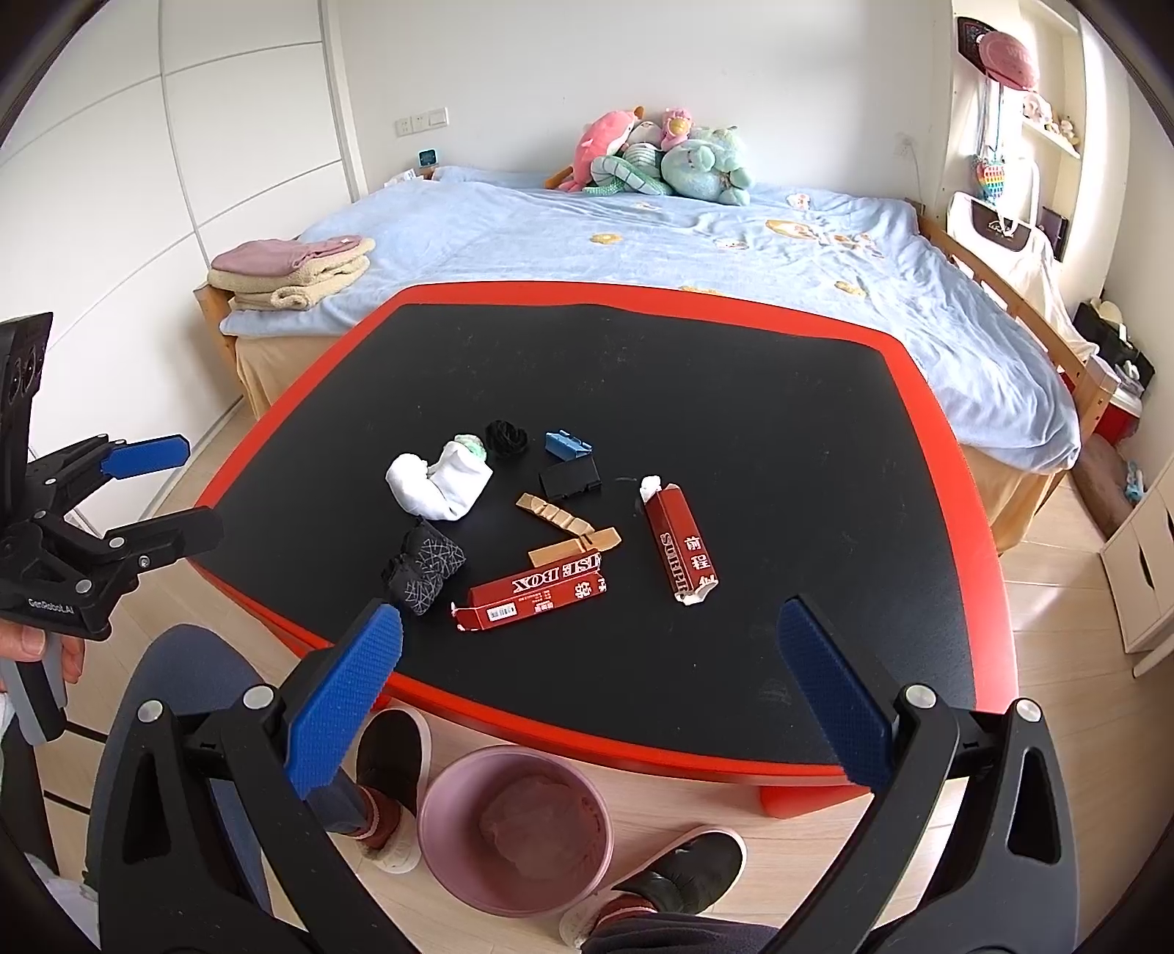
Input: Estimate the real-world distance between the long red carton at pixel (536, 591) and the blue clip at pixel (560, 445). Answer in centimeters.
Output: Approximately 12.8 centimeters
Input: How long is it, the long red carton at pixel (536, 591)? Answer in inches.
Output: Approximately 3.5 inches
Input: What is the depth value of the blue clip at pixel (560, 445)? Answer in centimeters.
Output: Approximately 34.5 centimeters
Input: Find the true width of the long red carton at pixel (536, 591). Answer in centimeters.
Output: Approximately 2.7 centimeters
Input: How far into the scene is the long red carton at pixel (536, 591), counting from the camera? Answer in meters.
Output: Approximately 0.255 meters
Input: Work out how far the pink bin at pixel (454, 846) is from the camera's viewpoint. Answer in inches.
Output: Approximately 15.6 inches
